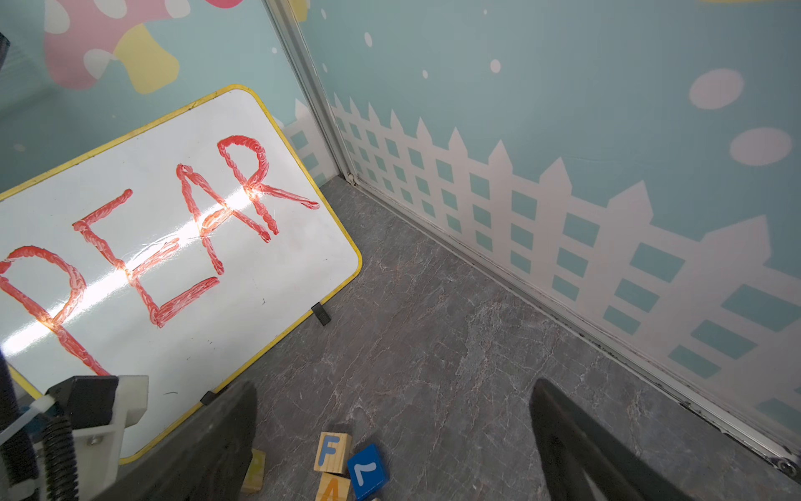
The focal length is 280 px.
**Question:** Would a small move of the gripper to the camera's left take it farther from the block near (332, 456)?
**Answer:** no

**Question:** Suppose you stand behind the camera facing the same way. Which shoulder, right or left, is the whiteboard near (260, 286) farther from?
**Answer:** right

